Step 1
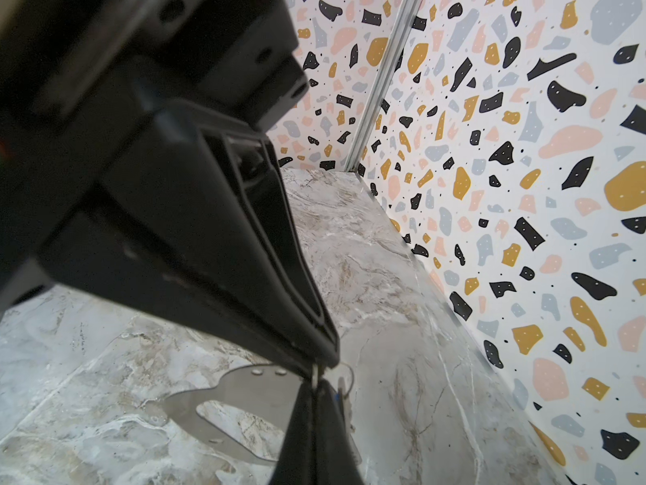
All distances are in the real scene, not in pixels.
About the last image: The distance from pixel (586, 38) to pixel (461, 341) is 488mm.
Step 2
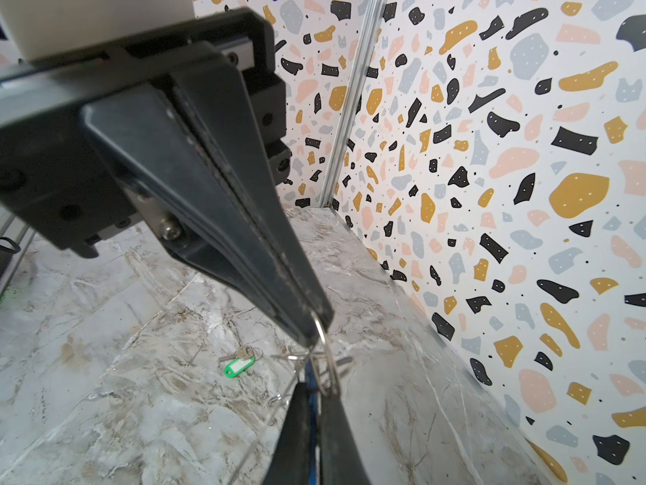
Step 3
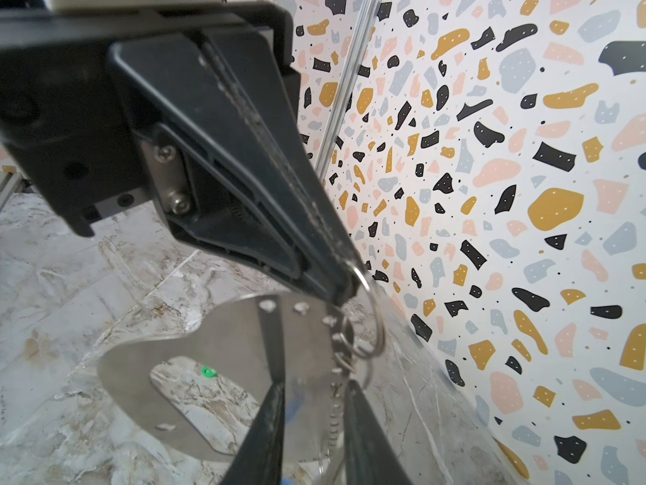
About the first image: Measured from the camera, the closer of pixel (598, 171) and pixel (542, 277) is pixel (598, 171).
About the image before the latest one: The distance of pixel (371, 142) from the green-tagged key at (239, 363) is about 615mm.
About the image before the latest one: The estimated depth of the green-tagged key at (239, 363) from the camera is 418mm.
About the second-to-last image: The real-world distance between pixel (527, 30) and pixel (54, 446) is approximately 826mm.
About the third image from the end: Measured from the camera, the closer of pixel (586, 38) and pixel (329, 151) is pixel (586, 38).
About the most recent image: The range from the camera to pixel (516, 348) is 464mm.
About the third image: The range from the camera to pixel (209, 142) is 64mm.
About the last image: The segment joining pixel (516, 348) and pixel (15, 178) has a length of 1017mm.
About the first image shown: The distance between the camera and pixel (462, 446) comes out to 399mm.
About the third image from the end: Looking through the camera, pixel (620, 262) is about 382mm away.
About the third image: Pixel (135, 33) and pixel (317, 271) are 73mm apart.
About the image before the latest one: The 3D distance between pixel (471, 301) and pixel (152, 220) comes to 582mm.
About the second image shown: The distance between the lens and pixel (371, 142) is 761mm.
